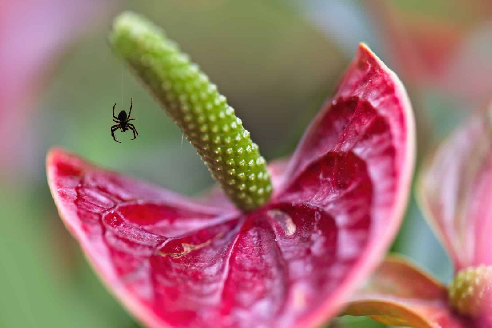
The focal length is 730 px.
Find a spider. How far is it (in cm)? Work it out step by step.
Position in the image: (123, 122)
Opposite edges: (120, 142), (131, 98)
Apparent span = √((131 − 120)² + (142 − 98)²) = 45 px
Physical span ≈ 1.1 cm
Distance = focal length × physical span / apparent span = 730 × 1.1 / 45 = 17.8 cm
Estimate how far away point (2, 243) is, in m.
0.194
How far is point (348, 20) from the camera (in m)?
0.215
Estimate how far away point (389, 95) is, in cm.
11.7
